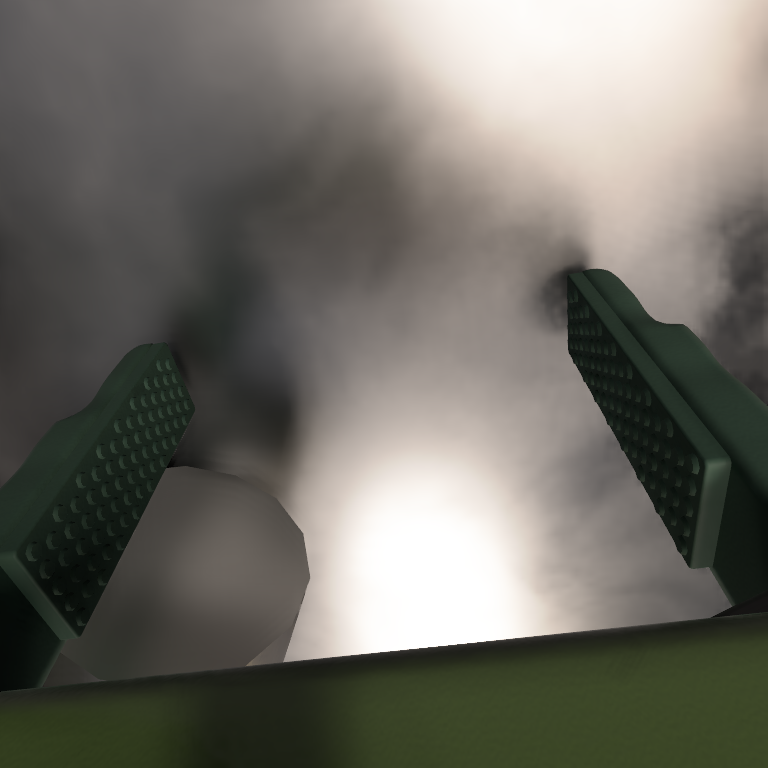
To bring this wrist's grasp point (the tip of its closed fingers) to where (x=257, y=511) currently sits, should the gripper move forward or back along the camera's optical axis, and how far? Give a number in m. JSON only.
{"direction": "forward", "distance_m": 0.024}

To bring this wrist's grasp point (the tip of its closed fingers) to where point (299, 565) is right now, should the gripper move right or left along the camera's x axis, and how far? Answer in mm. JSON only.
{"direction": "left", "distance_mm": 20}

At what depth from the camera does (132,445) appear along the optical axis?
0.401 feet

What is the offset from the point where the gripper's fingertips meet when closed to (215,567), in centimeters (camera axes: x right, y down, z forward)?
(-4.1, 5.9, 0.4)

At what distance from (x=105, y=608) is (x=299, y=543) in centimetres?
5.2

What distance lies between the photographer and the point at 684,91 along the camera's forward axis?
0.395 feet

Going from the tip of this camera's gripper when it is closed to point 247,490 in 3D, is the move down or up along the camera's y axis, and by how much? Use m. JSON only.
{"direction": "down", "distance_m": 0.043}

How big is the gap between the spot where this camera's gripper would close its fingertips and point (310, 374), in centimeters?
2.3

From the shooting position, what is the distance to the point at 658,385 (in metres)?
0.09

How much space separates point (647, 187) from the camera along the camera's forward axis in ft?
0.43

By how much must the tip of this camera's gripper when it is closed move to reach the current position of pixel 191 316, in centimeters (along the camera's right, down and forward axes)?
(-4.7, -0.8, 0.5)

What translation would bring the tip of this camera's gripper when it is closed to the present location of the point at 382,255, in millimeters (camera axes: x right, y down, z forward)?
(4, -22, -5)

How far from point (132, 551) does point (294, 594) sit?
0.04m

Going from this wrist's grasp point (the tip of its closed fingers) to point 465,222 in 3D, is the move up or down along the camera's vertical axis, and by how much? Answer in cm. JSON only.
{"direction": "up", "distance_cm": 2.9}

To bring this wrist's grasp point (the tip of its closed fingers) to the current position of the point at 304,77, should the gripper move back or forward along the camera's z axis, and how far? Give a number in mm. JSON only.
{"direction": "back", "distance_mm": 26}

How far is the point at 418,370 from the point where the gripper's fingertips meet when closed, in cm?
2.0

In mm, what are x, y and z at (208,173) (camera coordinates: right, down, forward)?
(-41, -49, 131)

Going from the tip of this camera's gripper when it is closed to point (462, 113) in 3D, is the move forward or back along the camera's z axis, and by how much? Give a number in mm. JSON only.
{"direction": "back", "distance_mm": 22}

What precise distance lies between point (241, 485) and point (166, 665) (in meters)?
0.06

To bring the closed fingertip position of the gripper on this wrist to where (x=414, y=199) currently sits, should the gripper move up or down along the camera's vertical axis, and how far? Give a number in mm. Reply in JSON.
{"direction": "up", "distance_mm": 34}
